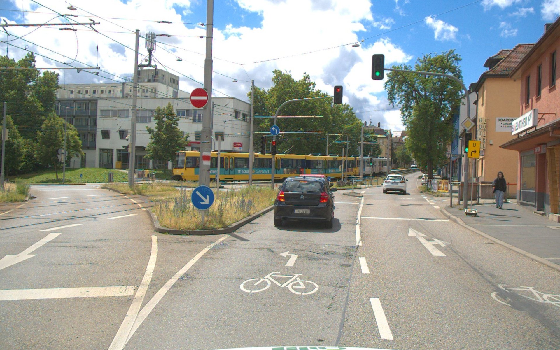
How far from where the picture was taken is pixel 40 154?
64504 millimetres

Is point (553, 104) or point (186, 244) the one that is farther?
point (553, 104)

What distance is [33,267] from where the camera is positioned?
7.51m

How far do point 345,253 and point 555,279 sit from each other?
3609 mm

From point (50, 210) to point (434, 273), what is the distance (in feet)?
48.7

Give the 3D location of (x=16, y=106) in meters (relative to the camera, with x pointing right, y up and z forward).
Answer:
(-44.21, 10.35, 77.66)

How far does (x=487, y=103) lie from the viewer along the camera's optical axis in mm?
34814

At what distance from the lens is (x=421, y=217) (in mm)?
17435

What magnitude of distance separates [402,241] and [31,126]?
80.4 meters

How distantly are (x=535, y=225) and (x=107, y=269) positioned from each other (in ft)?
41.1

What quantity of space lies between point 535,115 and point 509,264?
11.0 meters

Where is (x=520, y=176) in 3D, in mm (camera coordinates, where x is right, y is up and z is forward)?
(11742, -193, 23478)

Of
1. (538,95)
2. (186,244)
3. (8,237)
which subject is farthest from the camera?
(538,95)

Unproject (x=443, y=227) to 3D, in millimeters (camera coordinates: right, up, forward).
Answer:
(4827, -1599, 14301)

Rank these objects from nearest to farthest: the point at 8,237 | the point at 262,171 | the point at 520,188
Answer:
1. the point at 8,237
2. the point at 520,188
3. the point at 262,171

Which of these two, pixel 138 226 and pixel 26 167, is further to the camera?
pixel 26 167

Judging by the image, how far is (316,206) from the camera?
507 inches

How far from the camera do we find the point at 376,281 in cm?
695

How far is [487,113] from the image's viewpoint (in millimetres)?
34802

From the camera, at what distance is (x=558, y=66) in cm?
1751

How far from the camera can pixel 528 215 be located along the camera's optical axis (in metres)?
17.8

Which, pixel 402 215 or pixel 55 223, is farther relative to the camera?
pixel 402 215

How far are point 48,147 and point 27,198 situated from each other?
48205 millimetres
